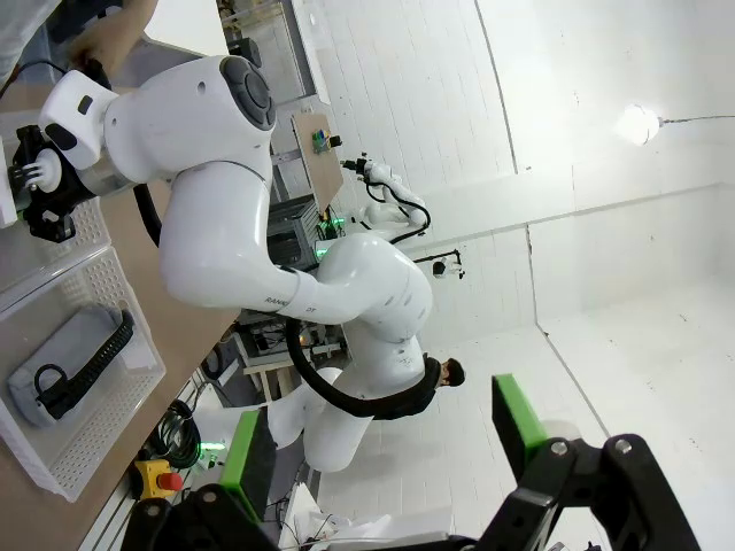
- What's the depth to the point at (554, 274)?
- 3.85 m
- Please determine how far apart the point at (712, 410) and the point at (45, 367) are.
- 3.41 m
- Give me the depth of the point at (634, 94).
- 3.04 m
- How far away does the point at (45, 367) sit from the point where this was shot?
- 0.34 m
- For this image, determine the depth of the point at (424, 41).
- 3.17 m
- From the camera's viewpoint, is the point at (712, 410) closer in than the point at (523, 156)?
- yes
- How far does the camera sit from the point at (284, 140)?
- 3.60 m
